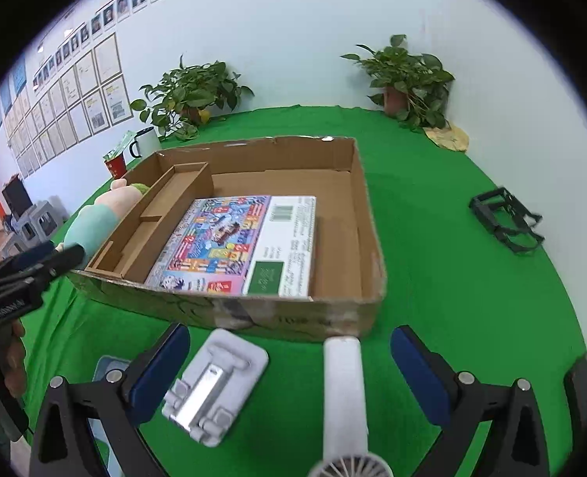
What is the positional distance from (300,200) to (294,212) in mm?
28

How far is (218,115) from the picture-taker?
3.443ft

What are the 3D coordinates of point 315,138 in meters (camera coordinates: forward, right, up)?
(0.428, 0.041, 0.191)

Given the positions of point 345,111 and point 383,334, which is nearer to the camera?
point 383,334

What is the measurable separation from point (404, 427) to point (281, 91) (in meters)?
1.23

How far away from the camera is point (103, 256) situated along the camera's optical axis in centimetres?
23.7

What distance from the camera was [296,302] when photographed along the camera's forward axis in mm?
175

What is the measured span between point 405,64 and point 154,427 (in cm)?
112.8

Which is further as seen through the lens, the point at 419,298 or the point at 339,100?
the point at 339,100

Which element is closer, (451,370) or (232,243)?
(451,370)

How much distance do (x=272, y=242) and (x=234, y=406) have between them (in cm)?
17.7

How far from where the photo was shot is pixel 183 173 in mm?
404

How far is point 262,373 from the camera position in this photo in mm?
198

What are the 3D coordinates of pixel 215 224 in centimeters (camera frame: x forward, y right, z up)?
(30.6, -10.4, 1.9)

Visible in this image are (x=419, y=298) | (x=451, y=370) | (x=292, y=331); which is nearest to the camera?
(x=451, y=370)

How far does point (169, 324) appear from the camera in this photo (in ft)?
0.79

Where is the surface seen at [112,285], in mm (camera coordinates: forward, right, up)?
(208, -202, -49)

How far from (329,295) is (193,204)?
246 millimetres

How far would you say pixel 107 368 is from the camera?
7.39 inches

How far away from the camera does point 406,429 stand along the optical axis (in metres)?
0.14

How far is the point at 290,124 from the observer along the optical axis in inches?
31.45

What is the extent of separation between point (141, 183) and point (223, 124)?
589mm

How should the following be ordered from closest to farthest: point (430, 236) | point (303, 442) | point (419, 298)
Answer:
point (303, 442) < point (419, 298) < point (430, 236)
